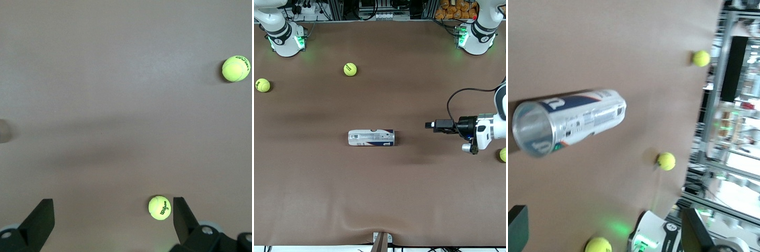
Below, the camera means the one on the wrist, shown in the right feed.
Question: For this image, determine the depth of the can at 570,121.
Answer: 0.363 metres.

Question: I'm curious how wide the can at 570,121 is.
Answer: 0.075 metres.

